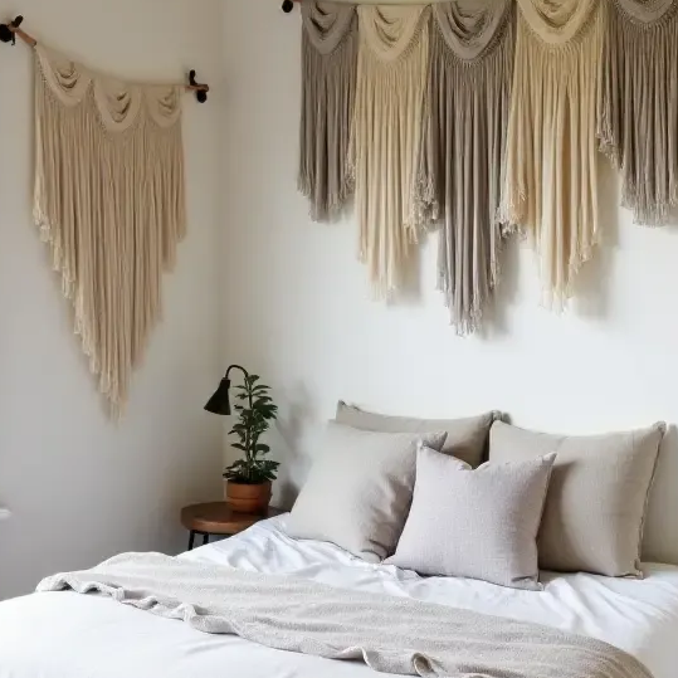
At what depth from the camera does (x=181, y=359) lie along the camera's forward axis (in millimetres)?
4349

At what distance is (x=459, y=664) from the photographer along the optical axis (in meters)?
2.36

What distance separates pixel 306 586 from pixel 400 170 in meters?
1.66

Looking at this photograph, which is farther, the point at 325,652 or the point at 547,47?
the point at 547,47

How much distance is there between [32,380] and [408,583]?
1.50m

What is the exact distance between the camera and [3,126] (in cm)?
367

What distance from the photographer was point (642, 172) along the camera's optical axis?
354 centimetres

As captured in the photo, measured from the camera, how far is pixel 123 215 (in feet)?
13.3

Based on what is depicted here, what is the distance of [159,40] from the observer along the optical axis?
421 cm

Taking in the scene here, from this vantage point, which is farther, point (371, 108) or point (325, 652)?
point (371, 108)

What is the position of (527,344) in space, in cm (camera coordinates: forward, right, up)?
(382, 62, -2)

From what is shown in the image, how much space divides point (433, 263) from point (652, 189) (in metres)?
0.80

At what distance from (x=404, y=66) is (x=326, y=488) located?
1520 millimetres

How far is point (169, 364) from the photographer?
14.1 feet

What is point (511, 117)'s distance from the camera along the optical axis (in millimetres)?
3755

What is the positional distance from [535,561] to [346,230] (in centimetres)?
148

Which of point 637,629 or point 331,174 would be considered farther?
point 331,174

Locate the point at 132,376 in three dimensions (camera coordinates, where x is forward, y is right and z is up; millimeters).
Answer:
(4142, -770, -141)

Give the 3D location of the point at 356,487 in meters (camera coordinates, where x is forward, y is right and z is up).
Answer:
(3.58, 0.05, -0.47)

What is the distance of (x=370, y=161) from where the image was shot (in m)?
4.08

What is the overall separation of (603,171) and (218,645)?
2015 mm
